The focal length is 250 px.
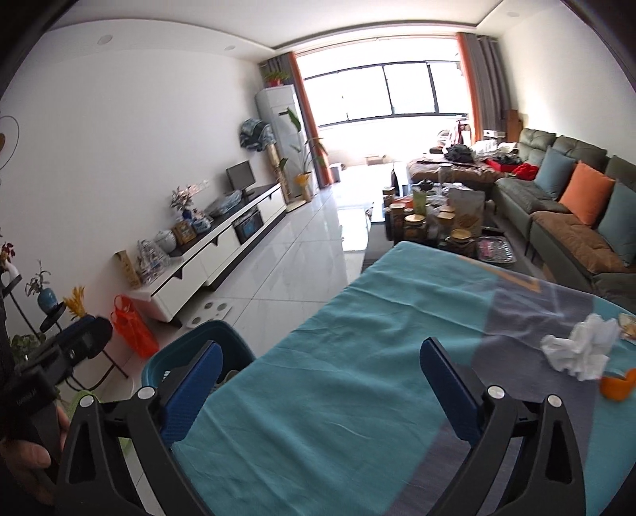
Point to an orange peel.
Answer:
[616,383]

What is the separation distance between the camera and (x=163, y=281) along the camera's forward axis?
4.569 feet

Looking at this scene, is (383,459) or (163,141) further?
(163,141)

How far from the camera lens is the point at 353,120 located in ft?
13.790

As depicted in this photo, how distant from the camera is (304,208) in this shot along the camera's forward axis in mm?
3112

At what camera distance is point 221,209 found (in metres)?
2.199

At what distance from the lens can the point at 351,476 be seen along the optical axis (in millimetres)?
143

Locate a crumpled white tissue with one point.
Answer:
(580, 349)

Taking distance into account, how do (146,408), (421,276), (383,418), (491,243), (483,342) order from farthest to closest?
(491,243) → (421,276) → (483,342) → (383,418) → (146,408)

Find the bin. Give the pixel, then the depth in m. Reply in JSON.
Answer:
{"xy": [191, 341], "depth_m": 0.407}

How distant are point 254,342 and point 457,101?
522.4 cm

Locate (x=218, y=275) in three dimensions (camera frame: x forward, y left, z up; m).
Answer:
(1.914, 0.852, 0.001)

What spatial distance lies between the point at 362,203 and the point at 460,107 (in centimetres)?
332.4

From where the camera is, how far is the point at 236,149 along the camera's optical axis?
8.573ft

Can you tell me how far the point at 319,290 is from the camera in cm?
161.6

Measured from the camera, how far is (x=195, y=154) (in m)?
2.013

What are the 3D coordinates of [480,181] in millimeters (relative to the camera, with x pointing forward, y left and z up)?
(1804, -1500, 884)

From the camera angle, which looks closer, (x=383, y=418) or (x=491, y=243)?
(x=383, y=418)

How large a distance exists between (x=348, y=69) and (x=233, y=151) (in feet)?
10.304

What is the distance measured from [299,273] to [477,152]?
249.6 cm
